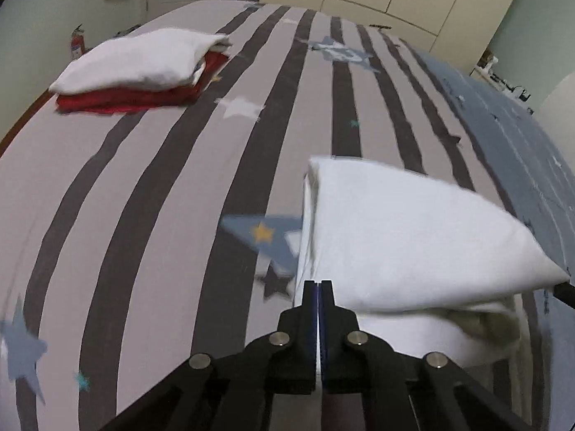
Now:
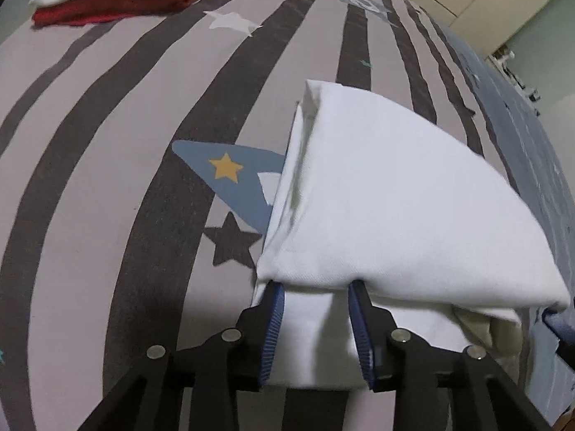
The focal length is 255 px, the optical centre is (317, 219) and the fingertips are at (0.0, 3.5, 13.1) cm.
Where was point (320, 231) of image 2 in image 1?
[332, 273]
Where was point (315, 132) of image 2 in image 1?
[319, 201]
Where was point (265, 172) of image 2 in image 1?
[291, 231]
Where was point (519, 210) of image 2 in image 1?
[492, 227]
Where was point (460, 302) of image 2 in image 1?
[446, 305]
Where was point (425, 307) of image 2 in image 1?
[419, 314]
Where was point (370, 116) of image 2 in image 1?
[360, 181]
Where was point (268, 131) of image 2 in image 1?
[287, 200]
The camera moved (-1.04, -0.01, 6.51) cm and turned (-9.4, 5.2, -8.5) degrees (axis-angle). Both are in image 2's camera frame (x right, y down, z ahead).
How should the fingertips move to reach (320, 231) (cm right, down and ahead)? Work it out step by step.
Match in image 1: (332, 273)
Lens distortion: small
Without the rotation = (332, 273) rotated by (9.4, -5.2, 8.5) degrees = (304, 230)
Parallax in x = 304 - 320 = -16 px
Pixels from centre = 304 - 317 = -13 px
Depth = (focal length * move right - pixels from centre * move ahead) / parallax = (255 * (-1.04) - (-13) * 6.51) / (-16) = (-265.2 - (-84.63)) / (-16) = -180.57 / (-16) = 11.3 cm
Right of the camera = (x - centre x) * depth / focal length = (320 - 317) * 11.3 / 255 = 0.1 cm
Down from the camera = (y - centre y) * depth / focal length = (231 - 219) * 11.3 / 255 = 0.5 cm
From the fingertips = (right, down, depth) - fingertips = (0.1, 0.5, 11.3) - (0.0, 3.5, 13.1) = (0.1, -3.0, -1.8) cm
Between the fingers? no
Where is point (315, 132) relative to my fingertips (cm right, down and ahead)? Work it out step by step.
Match in image 1: (319, 201)
Lens distortion: too large to triangulate
Depth ≈ 13.6 cm
Right of the camera ≈ -0.1 cm
Down from the camera ≈ -4.8 cm
From the fingertips = (right, down, depth) - fingertips = (-0.1, -4.8, 13.6) - (0.0, 3.5, 13.1) = (-0.1, -8.3, 0.5) cm
Between the fingers? no
